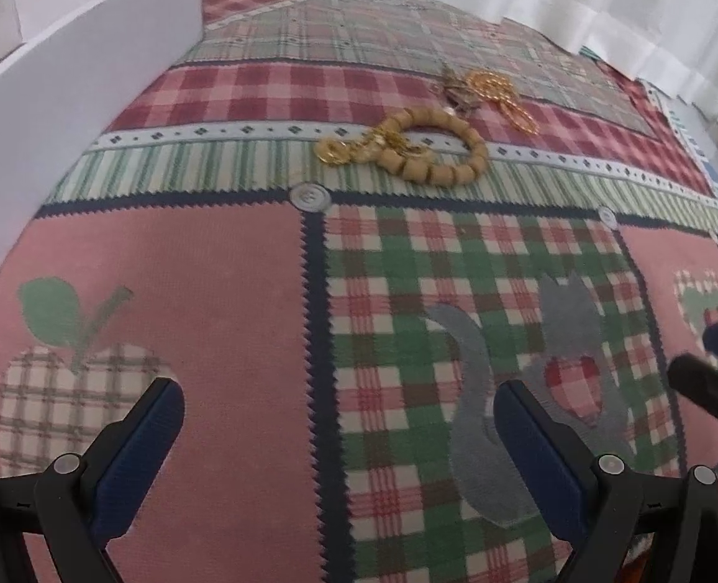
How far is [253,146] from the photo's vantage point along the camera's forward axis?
236 millimetres

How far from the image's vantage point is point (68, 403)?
0.14m

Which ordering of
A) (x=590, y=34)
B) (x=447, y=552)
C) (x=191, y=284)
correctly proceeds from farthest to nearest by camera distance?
1. (x=590, y=34)
2. (x=191, y=284)
3. (x=447, y=552)

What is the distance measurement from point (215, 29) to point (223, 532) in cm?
42.9

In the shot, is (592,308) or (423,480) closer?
(423,480)

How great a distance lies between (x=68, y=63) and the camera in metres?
0.15

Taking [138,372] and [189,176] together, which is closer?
[138,372]

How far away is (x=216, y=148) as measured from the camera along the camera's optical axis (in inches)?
9.04

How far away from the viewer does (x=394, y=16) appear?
388mm

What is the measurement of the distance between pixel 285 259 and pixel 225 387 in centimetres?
7.4

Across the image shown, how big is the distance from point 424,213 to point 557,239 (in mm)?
103

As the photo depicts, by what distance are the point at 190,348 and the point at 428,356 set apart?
4.60 inches

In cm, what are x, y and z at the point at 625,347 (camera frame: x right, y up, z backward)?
(18.5, -4.1, -21.7)

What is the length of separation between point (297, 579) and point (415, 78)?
37.7 cm

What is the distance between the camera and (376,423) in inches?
6.60

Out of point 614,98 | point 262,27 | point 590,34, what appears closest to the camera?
point 262,27

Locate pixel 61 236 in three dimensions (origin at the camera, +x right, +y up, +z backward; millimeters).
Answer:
(-179, 32, -178)

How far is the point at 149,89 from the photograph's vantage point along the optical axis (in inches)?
9.89

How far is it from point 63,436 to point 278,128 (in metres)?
0.23

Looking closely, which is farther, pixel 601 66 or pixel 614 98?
pixel 601 66

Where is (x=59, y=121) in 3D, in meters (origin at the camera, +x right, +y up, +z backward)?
(-0.192, 0.108, -0.173)

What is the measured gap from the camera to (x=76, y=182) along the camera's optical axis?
19.7cm

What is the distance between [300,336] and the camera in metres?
0.18
